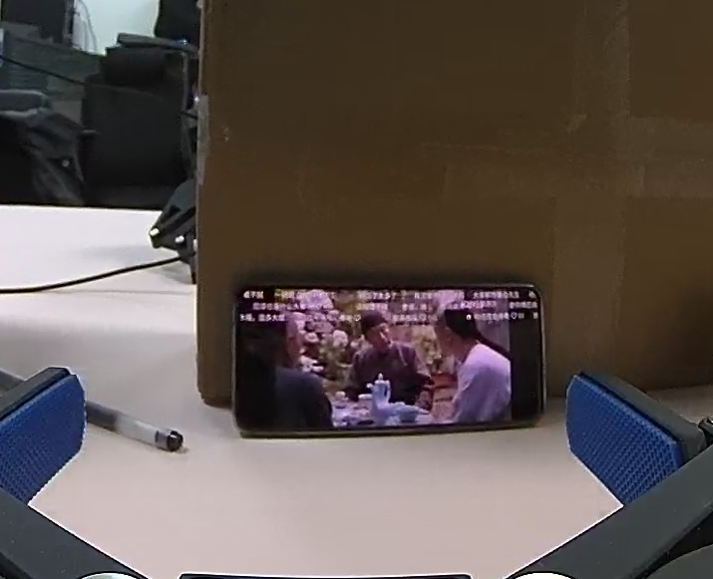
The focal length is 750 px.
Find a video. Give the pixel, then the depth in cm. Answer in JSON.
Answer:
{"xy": [388, 359], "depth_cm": 37.9}

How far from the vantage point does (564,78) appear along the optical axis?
380 mm

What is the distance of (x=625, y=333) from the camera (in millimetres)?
425

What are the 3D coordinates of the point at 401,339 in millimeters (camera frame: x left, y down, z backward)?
(-23, 26, -382)

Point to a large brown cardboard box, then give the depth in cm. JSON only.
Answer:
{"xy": [518, 125], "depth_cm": 38.2}

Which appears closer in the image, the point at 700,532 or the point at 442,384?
the point at 700,532

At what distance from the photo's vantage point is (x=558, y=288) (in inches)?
16.14

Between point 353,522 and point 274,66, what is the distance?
21.9 cm

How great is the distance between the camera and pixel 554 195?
1.295 feet

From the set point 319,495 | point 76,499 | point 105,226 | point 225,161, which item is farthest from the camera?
point 105,226

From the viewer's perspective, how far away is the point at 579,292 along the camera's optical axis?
41.3 cm

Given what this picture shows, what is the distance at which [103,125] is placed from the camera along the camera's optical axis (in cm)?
266.6

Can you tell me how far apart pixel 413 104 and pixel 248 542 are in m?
0.226

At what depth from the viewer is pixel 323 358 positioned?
14.71 inches

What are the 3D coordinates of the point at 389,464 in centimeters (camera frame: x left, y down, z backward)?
(-1.6, 8.3, -34.4)

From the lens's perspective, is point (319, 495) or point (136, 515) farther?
point (319, 495)

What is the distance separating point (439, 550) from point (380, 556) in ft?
0.077

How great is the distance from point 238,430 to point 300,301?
0.235ft

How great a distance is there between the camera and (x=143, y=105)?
268.7 centimetres
